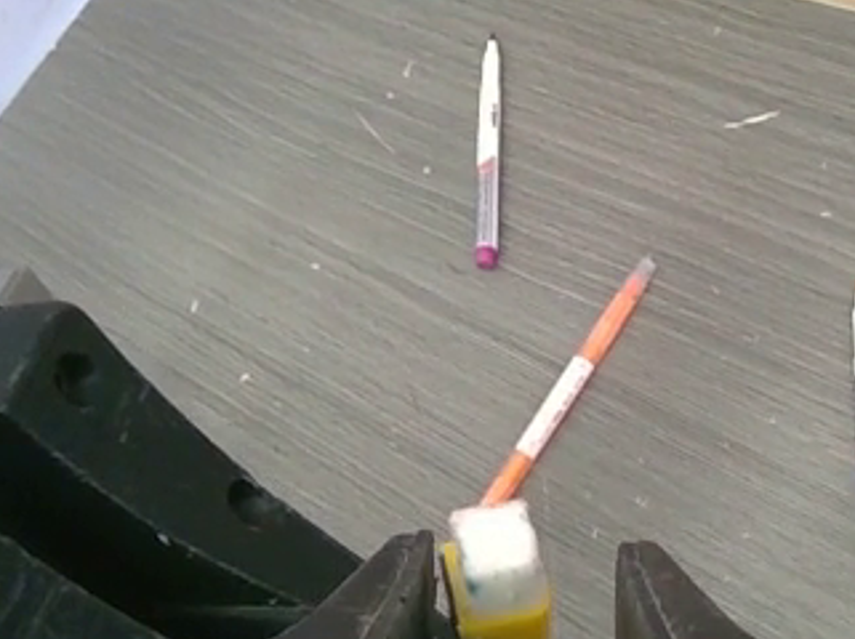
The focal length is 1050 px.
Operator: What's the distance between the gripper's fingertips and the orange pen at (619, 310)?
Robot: around 12.5 inches
